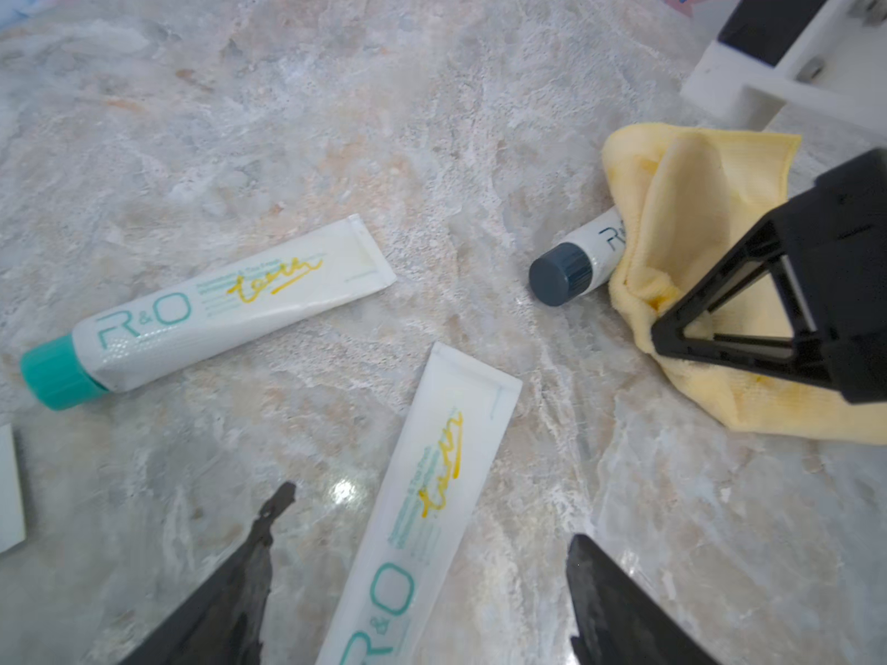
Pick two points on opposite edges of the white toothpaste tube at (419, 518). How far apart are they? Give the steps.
True span: about 4.1 cm
Edge pixels: (375, 502), (462, 535)
Apparent span = sqrt((462 - 375)^2 + (535 - 502)^2) = 93 px
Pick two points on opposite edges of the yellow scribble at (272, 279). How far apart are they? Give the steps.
True span: about 4.6 cm
Edge pixels: (226, 294), (321, 265)
Apparent span = sqrt((321 - 226)^2 + (294 - 265)^2) = 99 px
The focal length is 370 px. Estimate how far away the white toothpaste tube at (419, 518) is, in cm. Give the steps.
Depth = focal length * true span / apparent span = 370 * 4.1 / 93 = 16.3 cm
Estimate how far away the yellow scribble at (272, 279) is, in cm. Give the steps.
Depth = focal length * true span / apparent span = 370 * 4.6 / 99 = 17.2 cm
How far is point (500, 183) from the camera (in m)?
0.24
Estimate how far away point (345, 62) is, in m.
0.27
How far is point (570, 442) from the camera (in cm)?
18.6
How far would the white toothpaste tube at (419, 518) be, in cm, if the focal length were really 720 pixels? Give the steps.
Depth = focal length * true span / apparent span = 720 * 4.1 / 93 = 31.7 cm
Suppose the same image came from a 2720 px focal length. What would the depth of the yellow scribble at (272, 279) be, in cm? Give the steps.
Depth = focal length * true span / apparent span = 2720 * 4.6 / 99 = 126.4 cm
